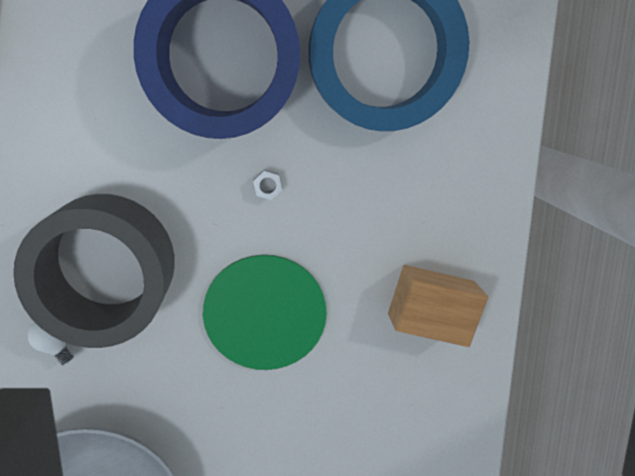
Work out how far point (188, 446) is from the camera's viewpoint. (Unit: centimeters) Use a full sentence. The range from the camera to point (188, 446) is 49.5 cm.
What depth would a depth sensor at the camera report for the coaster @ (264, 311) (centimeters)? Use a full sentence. The coaster @ (264, 311) appears at a camera distance of 46.0 cm.
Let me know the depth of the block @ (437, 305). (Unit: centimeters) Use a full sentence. Seen from the camera, the block @ (437, 305) lies at a depth of 43.5 cm.
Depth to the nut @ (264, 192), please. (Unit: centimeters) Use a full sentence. The nut @ (264, 192) sits 42.7 cm from the camera.
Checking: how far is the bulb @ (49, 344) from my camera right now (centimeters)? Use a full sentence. The z-distance from the camera to the bulb @ (49, 344) is 43.3 cm.
